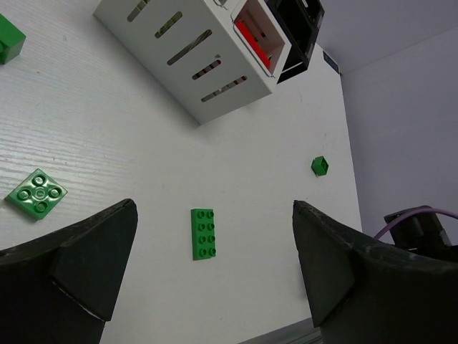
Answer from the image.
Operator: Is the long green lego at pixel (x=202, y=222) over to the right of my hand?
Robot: no
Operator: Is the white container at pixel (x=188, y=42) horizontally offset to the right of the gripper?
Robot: no
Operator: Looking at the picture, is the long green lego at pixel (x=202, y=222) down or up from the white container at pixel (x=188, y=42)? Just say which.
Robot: down
